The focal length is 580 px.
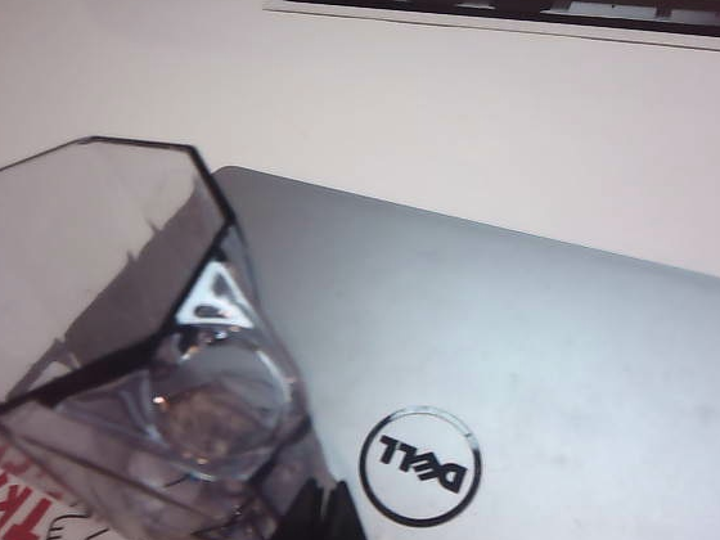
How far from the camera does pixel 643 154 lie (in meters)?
0.31

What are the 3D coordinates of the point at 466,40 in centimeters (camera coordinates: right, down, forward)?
(7.4, -16.1, 41.0)

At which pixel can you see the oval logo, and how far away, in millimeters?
(421, 464), 192 millimeters

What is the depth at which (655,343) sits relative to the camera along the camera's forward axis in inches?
8.21

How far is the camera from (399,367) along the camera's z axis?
218 millimetres

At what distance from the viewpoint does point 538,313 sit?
22.5 cm

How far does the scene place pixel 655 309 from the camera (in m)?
0.22

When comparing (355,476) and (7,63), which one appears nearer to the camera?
(355,476)

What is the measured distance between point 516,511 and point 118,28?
48.8cm

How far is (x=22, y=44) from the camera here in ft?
1.65

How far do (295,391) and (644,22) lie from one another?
35.3 cm

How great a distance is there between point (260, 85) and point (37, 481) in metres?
0.29

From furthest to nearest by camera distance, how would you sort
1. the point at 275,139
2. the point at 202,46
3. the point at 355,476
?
the point at 202,46 > the point at 275,139 > the point at 355,476

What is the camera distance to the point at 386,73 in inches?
15.57

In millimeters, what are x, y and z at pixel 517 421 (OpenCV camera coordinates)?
(54, 51, 197)

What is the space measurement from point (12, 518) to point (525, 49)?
37.7cm

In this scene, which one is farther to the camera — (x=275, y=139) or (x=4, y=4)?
(x=4, y=4)

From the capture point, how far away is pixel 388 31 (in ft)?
1.42

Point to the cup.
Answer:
(107, 305)
